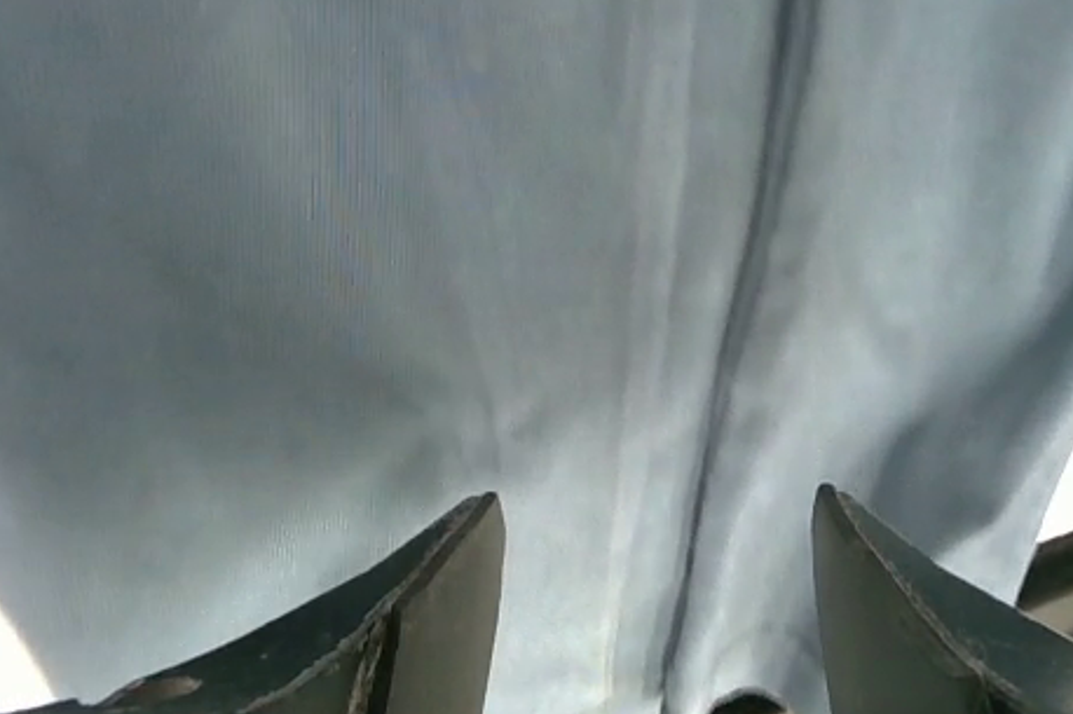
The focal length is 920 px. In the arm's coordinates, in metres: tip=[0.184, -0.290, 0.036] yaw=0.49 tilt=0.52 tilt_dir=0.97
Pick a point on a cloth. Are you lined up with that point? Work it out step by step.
Cloth: at (636, 186)
Spot straight below the gripper: (587, 425)
Offset right in the picture ≈ 0.010 m
Offset up in the picture ≈ 0.046 m
Picture right, in the arm's axes = (cos(yaw), sin(yaw)) = (cos(0.49), sin(0.49)) = (0.882, 0.471)
Picture up, in the arm's axes = (-sin(yaw), cos(yaw)) = (-0.471, 0.882)
Move = offset right × picture right + offset up × picture up = 0.010 × (0.882, 0.471) + 0.046 × (-0.471, 0.882) = (-0.013, 0.045) m
Goal = tip + move = (0.184, -0.290) + (-0.013, 0.045) = (0.171, -0.245) m
Length of the move = √((-0.013)² + 0.045²) = 0.047 m
Lined up (within 0.02 m)? 0.047 ≥ 0.02, so no
